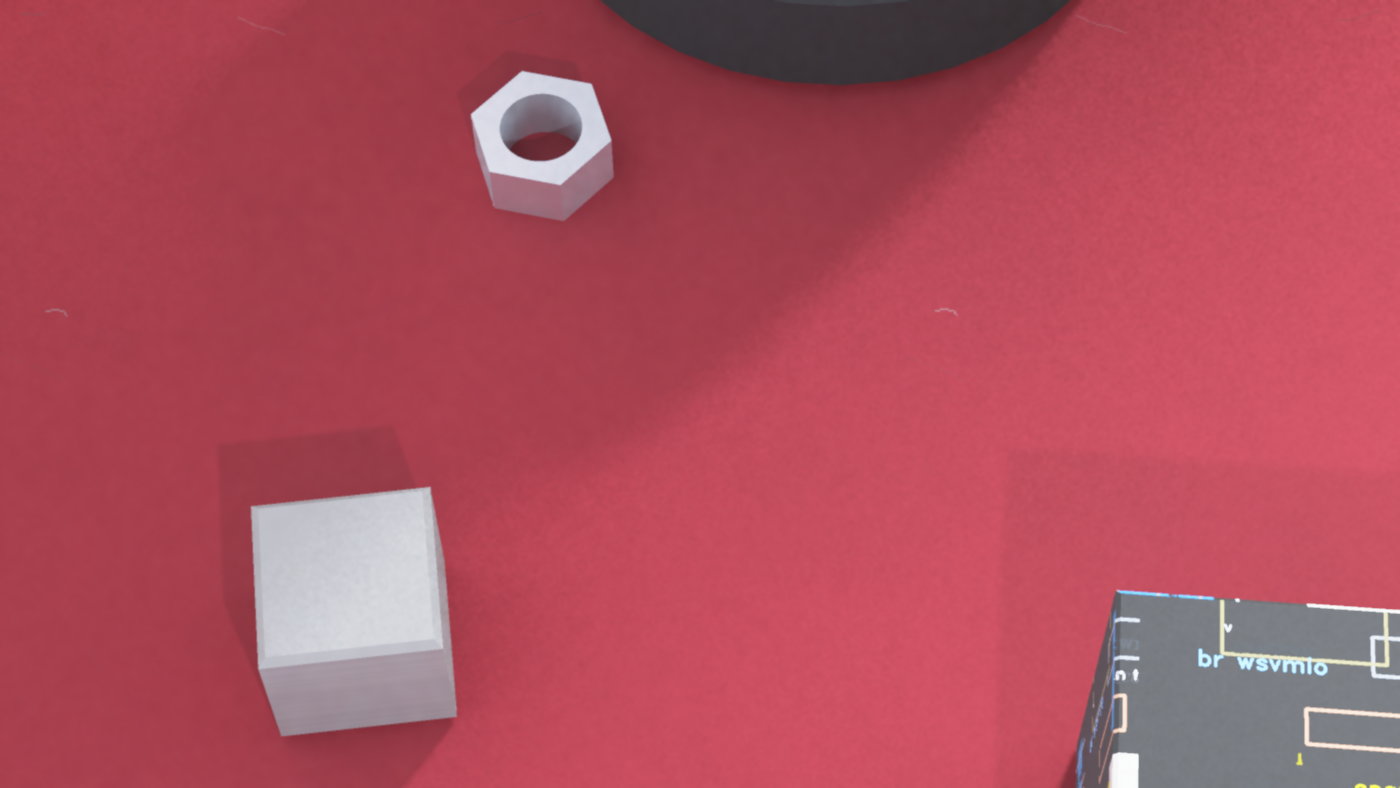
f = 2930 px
> Checking: how far is the cube near <352, 611> from the nut near <536, 114> in cm?
13.2
> Estimate the camera's range to the nut. Use cm.
60.8
> Let's figure out how wide the nut is. Use cm.
2.7
> What width must the gripper clear to close on the cube near <352, 611> in cm?
3.4
